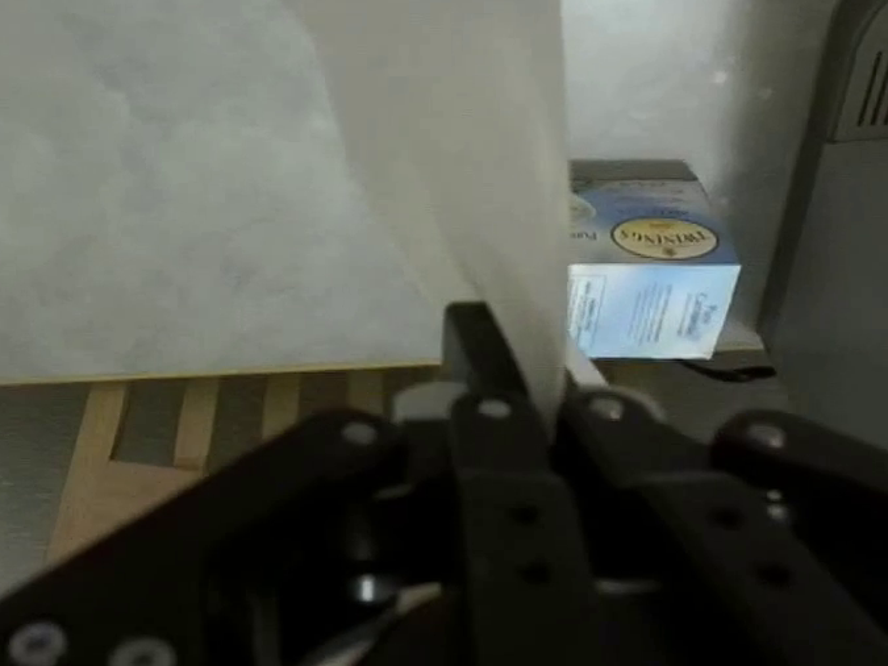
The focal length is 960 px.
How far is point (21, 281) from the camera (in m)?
0.634
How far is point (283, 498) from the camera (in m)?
0.107
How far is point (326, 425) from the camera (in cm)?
12.1
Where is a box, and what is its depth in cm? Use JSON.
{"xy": [655, 263], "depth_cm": 49.4}
